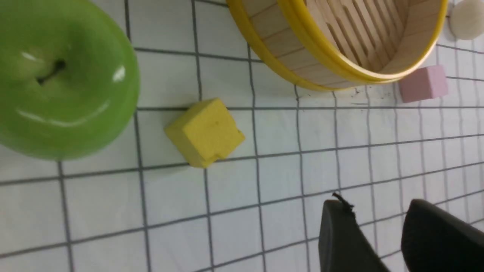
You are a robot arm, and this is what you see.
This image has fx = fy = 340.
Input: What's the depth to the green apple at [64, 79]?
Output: 0.147 m
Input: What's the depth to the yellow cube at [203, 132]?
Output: 0.218 m
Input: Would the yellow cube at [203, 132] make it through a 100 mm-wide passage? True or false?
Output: true
